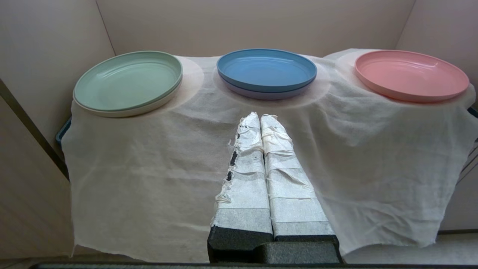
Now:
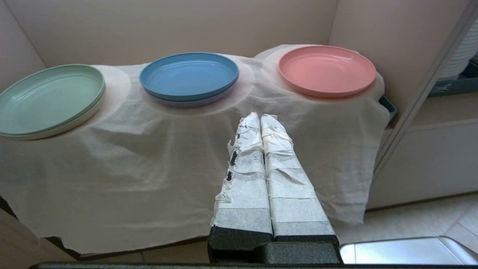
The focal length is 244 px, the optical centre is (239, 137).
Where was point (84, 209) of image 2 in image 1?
[152, 193]
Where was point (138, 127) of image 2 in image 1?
[215, 115]
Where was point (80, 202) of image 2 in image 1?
[149, 186]
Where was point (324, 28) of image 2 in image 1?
[394, 35]
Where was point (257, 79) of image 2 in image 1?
[333, 78]
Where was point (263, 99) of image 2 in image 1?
[343, 99]
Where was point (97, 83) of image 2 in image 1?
[174, 69]
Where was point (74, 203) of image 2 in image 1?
[144, 186]
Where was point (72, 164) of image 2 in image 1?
[148, 146]
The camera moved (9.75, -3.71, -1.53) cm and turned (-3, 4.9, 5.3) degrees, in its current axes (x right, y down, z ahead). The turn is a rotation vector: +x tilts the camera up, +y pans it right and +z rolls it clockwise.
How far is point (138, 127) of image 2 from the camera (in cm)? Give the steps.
Match in image 1: (215, 115)
Lens distortion: small
Without the rotation = (215, 115) rotated by (3, -4.9, -5.3) degrees = (191, 105)
Shift in x = 191 - 138 = 53 px
Pixels from centre = 191 - 239 = -48 px
Depth = (focal length * move right - pixels from centre * move ahead) / shift = (244 * 9.75 - (-48) * (-1.53)) / 53 = (2379 - 73.44) / 53 = 2305.56 / 53 = 43.5 cm
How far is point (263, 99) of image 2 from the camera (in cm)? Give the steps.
Match in image 1: (343, 99)
Lens distortion: small
Without the rotation = (343, 99) rotated by (3, -4.9, -5.3) degrees = (316, 79)
Shift in x = 316 - 263 = 53 px
Pixels from centre = 316 - 239 = 77 px
Depth = (focal length * move right - pixels from centre * move ahead) / shift = (244 * 9.75 - 77 * (-1.53)) / 53 = (2379 - (-117.81)) / 53 = 2496.81 / 53 = 47.1 cm
